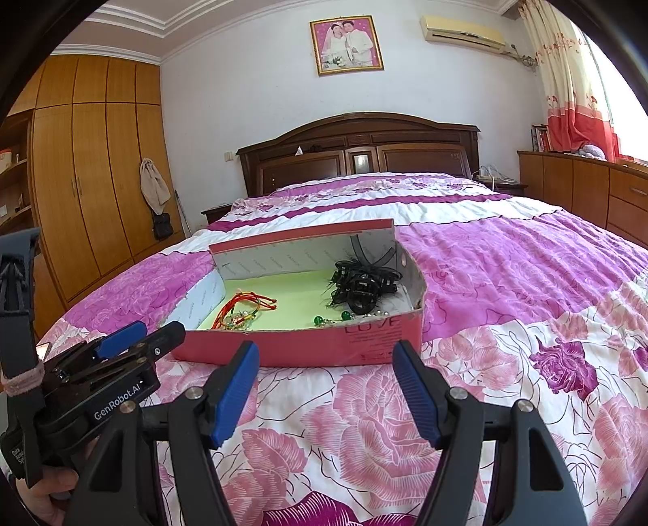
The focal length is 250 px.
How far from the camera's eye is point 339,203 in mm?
989

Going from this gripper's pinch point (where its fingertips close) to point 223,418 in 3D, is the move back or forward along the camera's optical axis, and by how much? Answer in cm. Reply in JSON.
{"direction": "back", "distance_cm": 6.5}

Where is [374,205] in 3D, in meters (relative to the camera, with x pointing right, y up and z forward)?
(0.176, 0.269, 0.841)

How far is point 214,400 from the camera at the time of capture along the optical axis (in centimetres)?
6.7

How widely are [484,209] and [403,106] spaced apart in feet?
5.057

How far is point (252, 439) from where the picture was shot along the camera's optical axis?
0.492 feet

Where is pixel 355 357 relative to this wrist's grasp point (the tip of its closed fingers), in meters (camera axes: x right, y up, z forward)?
(0.024, -0.026, 0.071)

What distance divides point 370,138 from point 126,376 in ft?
6.804

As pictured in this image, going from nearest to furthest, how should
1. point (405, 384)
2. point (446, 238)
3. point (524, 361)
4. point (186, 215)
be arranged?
point (405, 384) → point (524, 361) → point (446, 238) → point (186, 215)

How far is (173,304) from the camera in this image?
0.369 metres

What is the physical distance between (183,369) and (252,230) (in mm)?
638

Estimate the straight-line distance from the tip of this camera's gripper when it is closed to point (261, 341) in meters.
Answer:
0.091

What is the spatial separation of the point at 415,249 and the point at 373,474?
1.093 feet

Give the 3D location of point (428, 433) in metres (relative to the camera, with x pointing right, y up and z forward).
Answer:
(0.032, -0.047, 0.061)

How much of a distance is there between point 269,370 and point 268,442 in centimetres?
7.8

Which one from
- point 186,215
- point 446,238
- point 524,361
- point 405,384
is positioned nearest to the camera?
point 405,384

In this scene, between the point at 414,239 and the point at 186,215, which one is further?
the point at 186,215

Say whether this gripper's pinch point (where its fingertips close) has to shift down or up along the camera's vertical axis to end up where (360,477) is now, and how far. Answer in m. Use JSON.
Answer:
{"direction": "down", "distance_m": 0.080}

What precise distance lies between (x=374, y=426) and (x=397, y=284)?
19.8 centimetres

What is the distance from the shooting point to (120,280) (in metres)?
0.518

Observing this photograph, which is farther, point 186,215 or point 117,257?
point 186,215

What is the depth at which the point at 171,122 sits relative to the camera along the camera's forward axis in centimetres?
180.5

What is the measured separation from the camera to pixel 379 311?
25.9 centimetres

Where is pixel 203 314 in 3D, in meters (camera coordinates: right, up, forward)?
(-0.171, -0.046, 0.319)

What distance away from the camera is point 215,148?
6.301 feet

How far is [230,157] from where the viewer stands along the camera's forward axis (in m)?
1.954

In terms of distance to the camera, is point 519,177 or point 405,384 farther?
point 519,177
